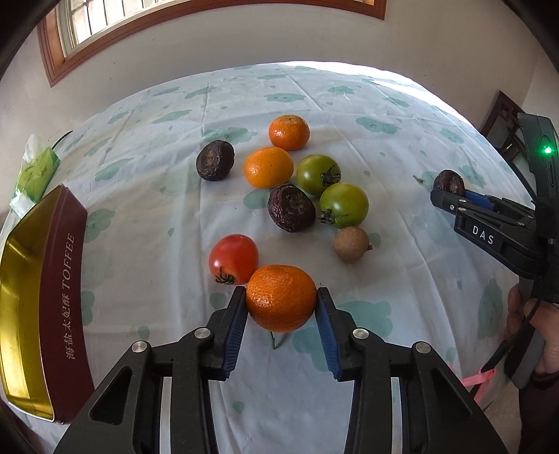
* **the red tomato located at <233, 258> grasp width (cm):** 3.1
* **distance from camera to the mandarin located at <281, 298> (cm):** 9.9
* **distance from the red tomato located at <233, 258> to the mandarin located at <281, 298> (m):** 0.038
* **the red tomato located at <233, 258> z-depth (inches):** 4.7
